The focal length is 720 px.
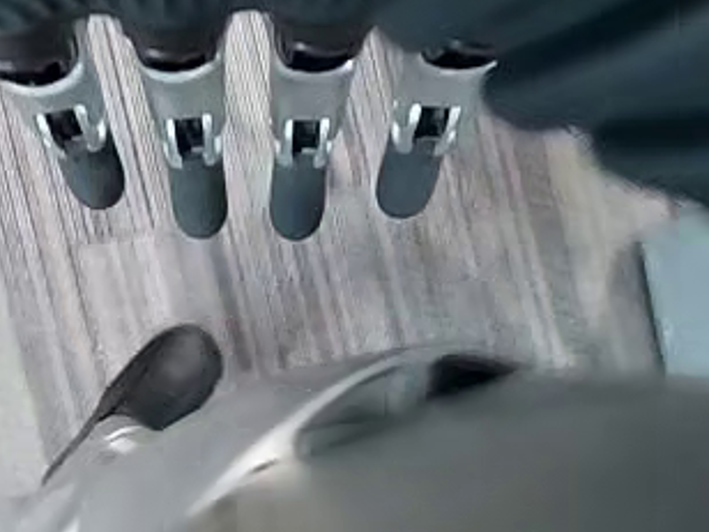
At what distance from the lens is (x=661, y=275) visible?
23.56 inches

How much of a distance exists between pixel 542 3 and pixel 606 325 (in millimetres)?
549

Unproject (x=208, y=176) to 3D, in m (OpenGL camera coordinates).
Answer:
(-0.035, 0.021, -0.170)

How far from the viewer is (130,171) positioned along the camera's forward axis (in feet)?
1.73

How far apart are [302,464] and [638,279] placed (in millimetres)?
547

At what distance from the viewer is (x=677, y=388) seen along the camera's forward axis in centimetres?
8.8

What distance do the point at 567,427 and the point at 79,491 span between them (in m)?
0.21

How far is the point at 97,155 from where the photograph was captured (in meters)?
0.16

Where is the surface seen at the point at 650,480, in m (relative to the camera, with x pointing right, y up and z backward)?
(0.027, -0.020, -0.071)

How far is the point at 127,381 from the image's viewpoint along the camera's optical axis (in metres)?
0.50

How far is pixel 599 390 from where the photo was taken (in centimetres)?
8.8

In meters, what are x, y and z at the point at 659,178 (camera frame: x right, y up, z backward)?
(0.033, 0.009, -0.086)

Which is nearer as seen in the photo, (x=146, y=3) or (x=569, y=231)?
(x=146, y=3)

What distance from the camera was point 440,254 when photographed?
1.856 ft

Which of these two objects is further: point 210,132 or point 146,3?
point 210,132

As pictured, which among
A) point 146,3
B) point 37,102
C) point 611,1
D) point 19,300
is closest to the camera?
point 611,1

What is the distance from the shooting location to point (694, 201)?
0.290ft

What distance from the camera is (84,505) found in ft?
0.73

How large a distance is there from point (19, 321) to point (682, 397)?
1.686 feet

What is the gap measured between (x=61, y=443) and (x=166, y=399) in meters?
0.10

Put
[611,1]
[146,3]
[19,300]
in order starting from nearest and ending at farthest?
[611,1], [146,3], [19,300]
